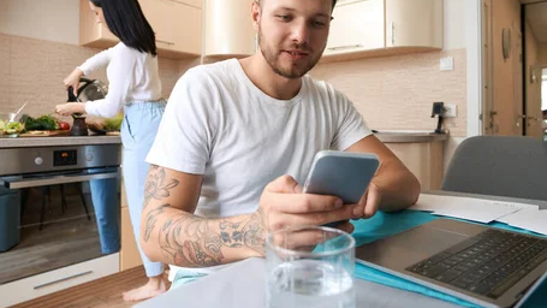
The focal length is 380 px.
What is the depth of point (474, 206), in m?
0.91
